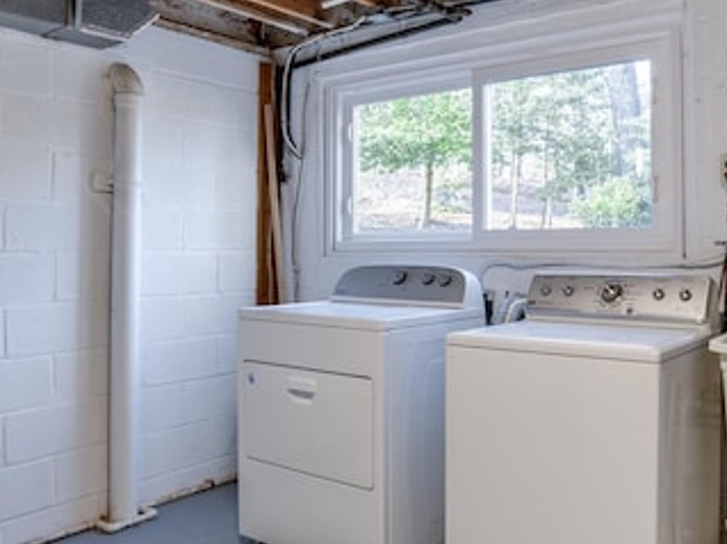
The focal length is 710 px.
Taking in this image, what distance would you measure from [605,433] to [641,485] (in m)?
0.16

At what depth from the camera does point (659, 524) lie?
1.85 m

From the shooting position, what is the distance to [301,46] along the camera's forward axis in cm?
370

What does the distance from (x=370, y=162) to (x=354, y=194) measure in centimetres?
18

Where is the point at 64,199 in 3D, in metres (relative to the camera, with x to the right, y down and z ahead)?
(-1.22, -0.30, 3.04)

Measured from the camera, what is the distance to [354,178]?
3.65 metres

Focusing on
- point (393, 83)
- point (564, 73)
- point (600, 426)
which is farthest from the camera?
point (393, 83)

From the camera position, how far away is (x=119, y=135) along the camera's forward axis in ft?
10.3

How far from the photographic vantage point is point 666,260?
8.33 feet

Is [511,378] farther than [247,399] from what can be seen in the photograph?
No

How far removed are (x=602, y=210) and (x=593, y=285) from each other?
0.44 m

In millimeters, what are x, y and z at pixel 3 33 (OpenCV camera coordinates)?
(-1363, -916, 2839)

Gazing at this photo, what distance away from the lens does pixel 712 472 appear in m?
2.20

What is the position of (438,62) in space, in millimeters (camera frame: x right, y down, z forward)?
(349, -953, 3196)

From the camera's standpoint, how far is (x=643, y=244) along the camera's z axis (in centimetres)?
261

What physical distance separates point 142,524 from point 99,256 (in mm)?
1169

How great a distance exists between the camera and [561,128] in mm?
2878

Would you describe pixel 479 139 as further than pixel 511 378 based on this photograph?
Yes

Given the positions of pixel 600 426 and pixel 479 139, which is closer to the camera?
pixel 600 426

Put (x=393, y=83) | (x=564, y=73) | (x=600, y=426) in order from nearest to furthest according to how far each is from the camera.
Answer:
(x=600, y=426) → (x=564, y=73) → (x=393, y=83)

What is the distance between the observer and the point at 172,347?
11.2 feet

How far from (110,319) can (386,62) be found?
67.3 inches

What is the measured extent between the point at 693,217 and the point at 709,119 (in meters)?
0.35
